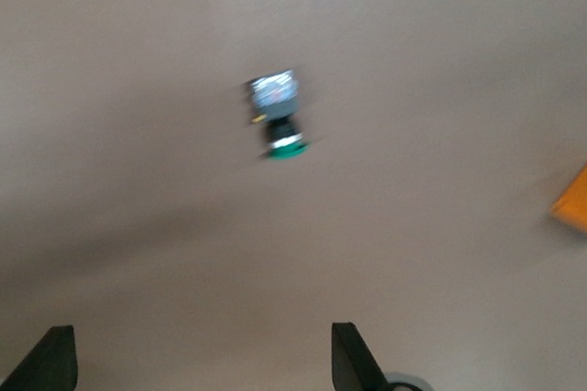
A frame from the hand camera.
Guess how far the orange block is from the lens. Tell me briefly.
438mm, roughly.
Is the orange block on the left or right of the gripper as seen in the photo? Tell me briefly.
Easy: right.
